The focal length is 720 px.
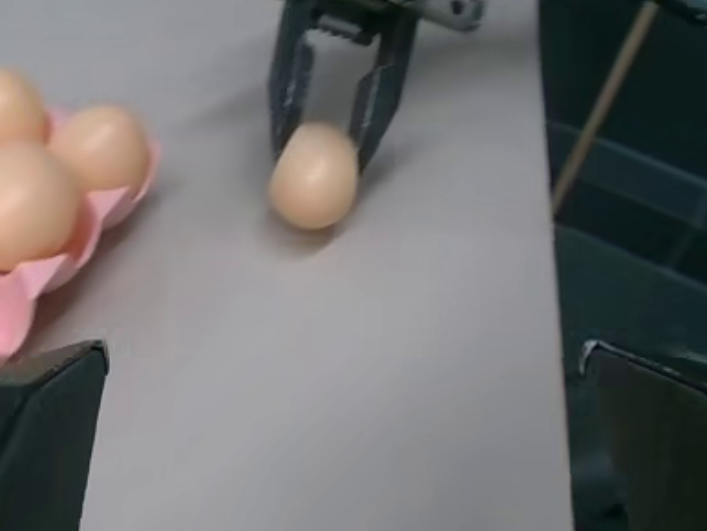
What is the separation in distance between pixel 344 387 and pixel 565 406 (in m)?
0.08

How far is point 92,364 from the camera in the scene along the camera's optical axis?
0.307 ft

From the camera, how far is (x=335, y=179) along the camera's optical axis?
285 mm

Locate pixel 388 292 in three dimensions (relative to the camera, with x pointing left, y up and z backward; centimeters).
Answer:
(-1.3, -1.1, -28.4)

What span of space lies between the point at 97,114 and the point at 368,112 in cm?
11.0

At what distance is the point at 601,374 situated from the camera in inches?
4.16

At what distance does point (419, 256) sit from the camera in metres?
0.30

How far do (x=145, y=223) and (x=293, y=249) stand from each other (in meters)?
0.06

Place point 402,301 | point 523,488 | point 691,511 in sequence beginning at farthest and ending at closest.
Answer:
point 402,301 → point 523,488 → point 691,511

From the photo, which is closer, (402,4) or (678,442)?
(678,442)

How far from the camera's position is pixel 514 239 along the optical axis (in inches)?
12.51

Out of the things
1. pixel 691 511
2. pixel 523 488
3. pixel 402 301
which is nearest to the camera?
pixel 691 511

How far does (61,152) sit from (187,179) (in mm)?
64

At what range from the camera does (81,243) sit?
0.816 ft

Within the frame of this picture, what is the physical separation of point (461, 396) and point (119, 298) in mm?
129

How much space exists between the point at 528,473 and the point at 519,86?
0.805ft

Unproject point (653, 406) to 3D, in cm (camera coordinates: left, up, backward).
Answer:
(-3.6, -1.7, -9.1)

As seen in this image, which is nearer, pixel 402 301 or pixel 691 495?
pixel 691 495

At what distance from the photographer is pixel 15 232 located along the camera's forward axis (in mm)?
227

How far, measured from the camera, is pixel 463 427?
0.794 ft

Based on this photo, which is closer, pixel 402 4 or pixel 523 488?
pixel 523 488

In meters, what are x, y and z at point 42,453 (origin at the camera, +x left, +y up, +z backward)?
(0.033, -0.020, -0.072)

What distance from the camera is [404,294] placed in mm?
284
